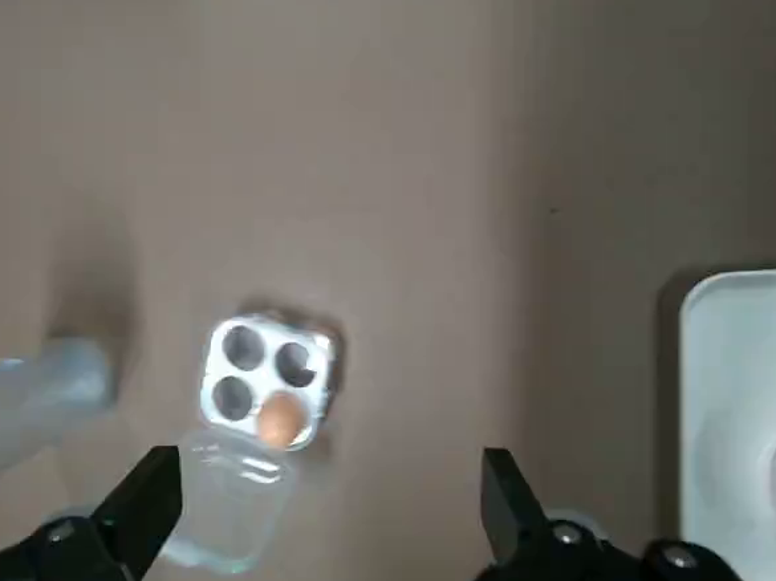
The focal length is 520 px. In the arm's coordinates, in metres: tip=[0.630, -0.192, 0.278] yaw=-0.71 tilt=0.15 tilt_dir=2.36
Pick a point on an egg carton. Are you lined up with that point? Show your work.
Egg carton: at (260, 354)
Going straight down, the gripper lands at: (408, 309)
Gap right in the image ≈ -0.126 m
Gap up in the image ≈ -0.039 m
Image right, in the arm's axes = (cos(yaw), sin(yaw)) = (cos(-0.71), sin(-0.71)) = (0.758, -0.652)
Image up, in the arm's axes = (-sin(yaw), cos(yaw)) = (0.652, 0.758)
Move = gap right × image right + gap up × image up = -0.126 × (0.758, -0.652) + (-0.039) × (0.652, 0.758) = (-0.121, 0.053) m
New position = tip + move = (0.630, -0.192) + (-0.121, 0.053) = (0.509, -0.139) m
Length of the move = √((-0.121)² + 0.053²) = 0.132 m
Lined up (within 0.02 m)? 0.132 ≥ 0.02, so no
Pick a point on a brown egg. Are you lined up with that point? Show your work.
Brown egg: at (281, 419)
Going straight down, the gripper lands at: (408, 309)
Gap right in the image ≈ -0.098 m
Gap up in the image ≈ -0.085 m
Image right, in the arm's axes = (cos(yaw), sin(yaw)) = (cos(-0.71), sin(-0.71)) = (0.758, -0.652)
Image up, in the arm's axes = (-sin(yaw), cos(yaw)) = (0.652, 0.758)
Move = gap right × image right + gap up × image up = -0.098 × (0.758, -0.652) + (-0.085) × (0.652, 0.758) = (-0.130, -0.001) m
New position = tip + move = (0.630, -0.192) + (-0.130, -0.001) = (0.500, -0.193) m
Length of the move = √((-0.130)² + (-0.001)²) = 0.130 m
Lined up (within 0.02 m)? 0.130 ≥ 0.02, so no
